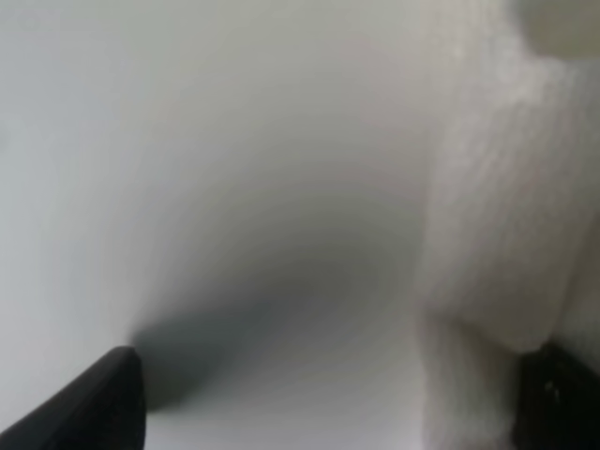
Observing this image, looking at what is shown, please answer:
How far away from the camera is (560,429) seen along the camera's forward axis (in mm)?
94

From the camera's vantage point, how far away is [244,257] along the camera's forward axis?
114 millimetres

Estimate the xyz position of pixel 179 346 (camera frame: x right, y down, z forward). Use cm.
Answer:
(-2.5, 2.6, 12.0)

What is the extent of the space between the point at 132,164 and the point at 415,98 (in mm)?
54

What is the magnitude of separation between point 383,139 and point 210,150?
3.3 cm

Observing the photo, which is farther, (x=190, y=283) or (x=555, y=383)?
(x=190, y=283)

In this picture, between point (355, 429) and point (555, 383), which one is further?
point (355, 429)

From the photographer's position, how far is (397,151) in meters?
0.11

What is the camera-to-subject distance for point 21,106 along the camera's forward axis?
106 mm

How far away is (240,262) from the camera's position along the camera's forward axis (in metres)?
0.11

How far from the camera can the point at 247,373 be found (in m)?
0.12

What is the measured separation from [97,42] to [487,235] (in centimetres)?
7.8

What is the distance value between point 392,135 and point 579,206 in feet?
0.12

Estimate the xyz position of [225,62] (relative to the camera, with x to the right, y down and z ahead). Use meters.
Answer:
(-0.013, -0.029, 0.103)

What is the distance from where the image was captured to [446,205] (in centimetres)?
10.6

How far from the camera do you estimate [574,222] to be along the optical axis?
10.2cm

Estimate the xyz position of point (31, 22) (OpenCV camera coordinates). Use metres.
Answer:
(-0.047, -0.035, 0.101)

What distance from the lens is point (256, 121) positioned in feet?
0.35

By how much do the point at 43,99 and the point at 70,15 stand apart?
1.6 centimetres

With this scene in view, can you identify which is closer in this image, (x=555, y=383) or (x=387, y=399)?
(x=555, y=383)
